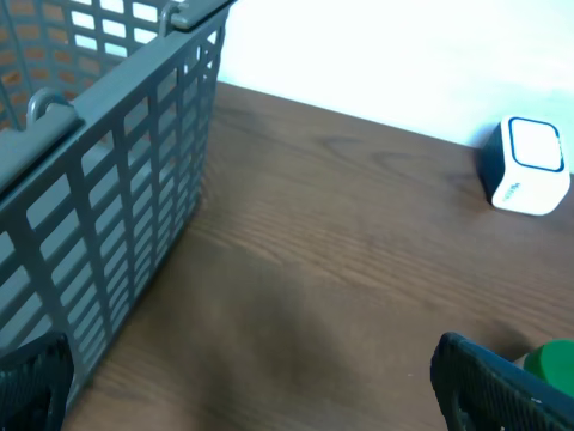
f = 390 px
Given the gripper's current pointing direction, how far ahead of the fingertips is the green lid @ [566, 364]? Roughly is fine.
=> 15 centimetres.
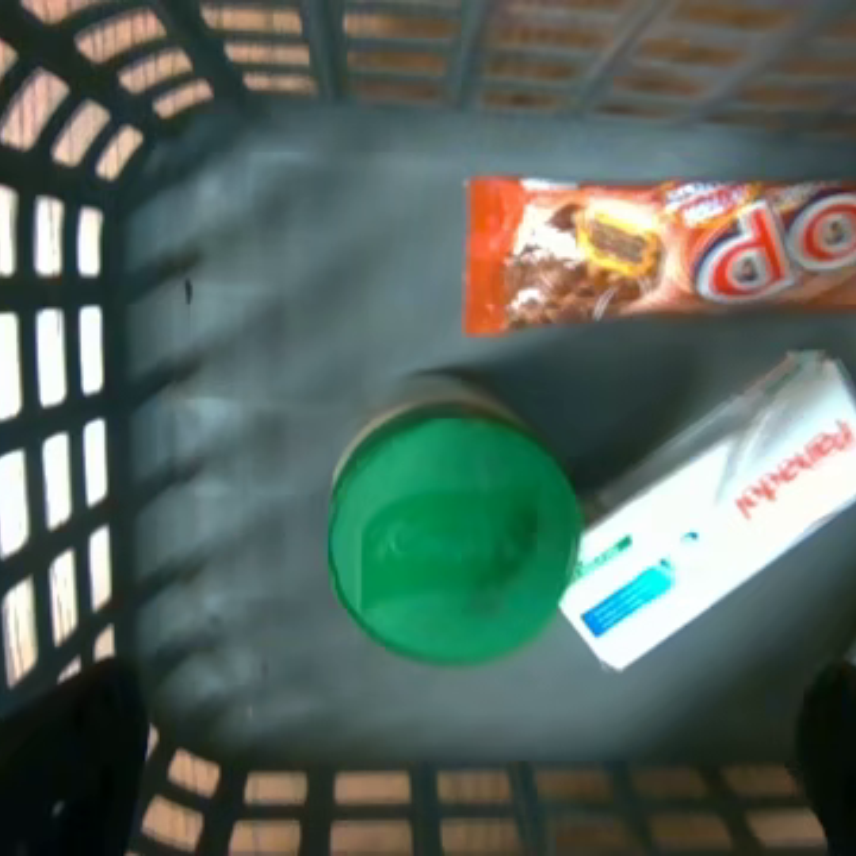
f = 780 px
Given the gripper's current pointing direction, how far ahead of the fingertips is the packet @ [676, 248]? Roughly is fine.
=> 18 centimetres.
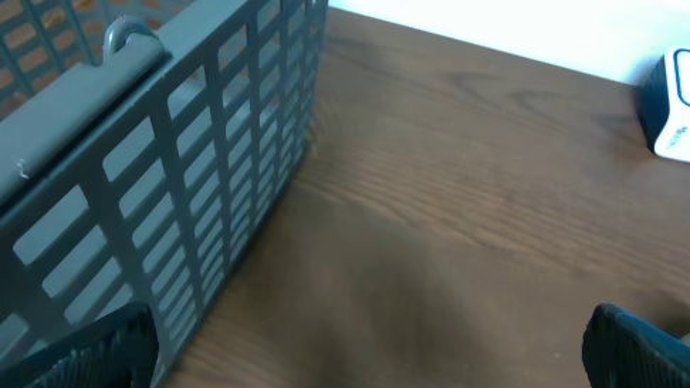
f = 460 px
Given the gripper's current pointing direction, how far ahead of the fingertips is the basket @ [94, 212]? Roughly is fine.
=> 6 centimetres.
